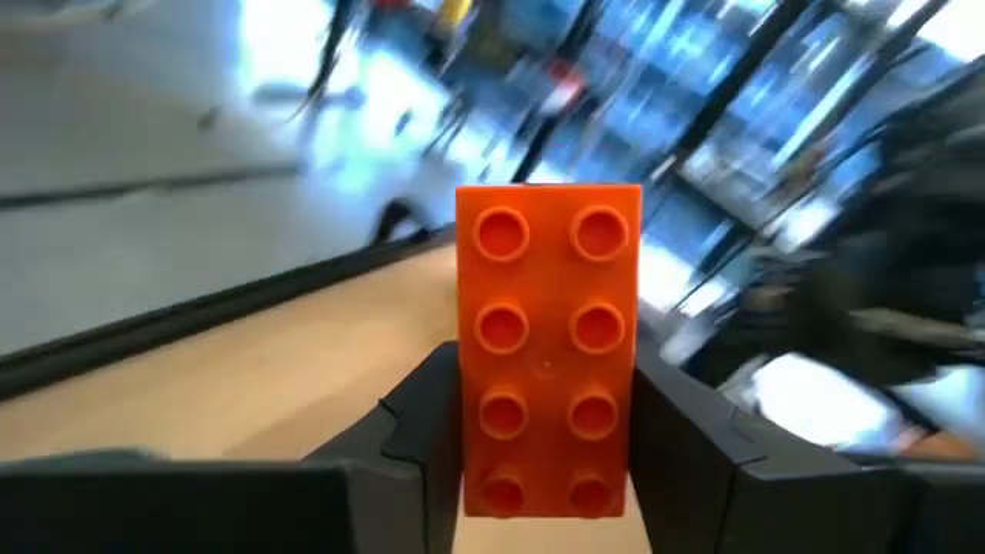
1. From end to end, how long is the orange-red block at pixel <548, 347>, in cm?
It's about 6.0 centimetres long.
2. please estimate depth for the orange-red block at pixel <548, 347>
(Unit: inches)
Estimated at 3.5 inches.
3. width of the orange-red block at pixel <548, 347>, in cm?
3.1 centimetres or so.
